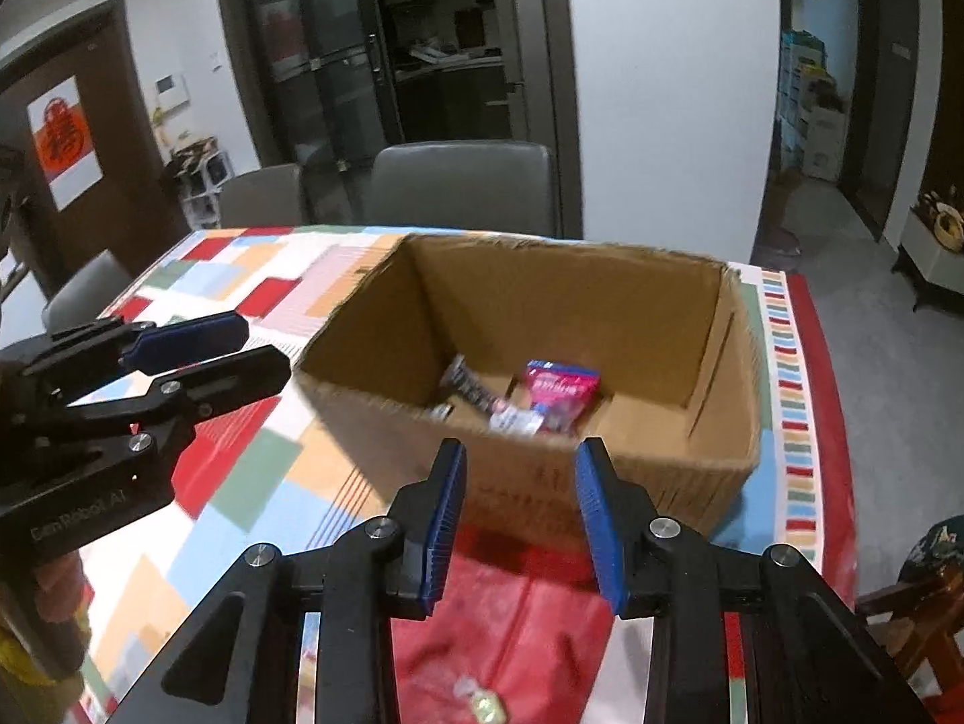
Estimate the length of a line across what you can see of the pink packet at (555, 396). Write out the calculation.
Actual size ≈ 4.9 cm
Edges: (529, 392), (589, 403)
Apparent size = √((589 - 529)² + (403 - 392)²) = 61 px
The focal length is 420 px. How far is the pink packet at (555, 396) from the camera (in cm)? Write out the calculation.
Depth = focal length × actual size / apparent size = 420 × 4.9 / 61 = 33.7 cm
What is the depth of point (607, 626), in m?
0.220
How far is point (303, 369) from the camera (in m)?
0.210
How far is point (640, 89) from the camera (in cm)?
101.6
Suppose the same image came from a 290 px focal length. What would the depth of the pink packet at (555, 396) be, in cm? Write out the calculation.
Depth = focal length × actual size / apparent size = 290 × 4.9 / 61 = 23.3 cm
